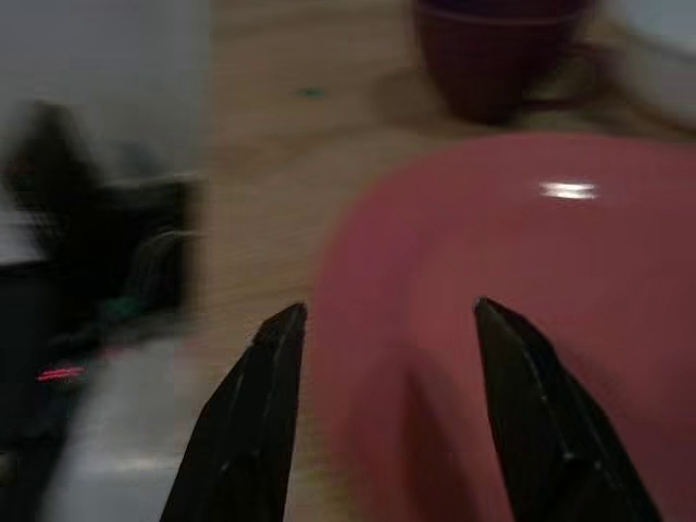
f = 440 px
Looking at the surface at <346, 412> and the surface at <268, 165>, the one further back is the surface at <268, 165>.
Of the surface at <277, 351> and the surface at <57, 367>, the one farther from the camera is the surface at <57, 367>.
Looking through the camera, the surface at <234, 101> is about 27.0 cm away.
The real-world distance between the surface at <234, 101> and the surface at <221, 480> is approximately 25.1 cm.
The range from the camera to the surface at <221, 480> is 6.0 cm.
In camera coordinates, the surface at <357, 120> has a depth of 24.9 cm.
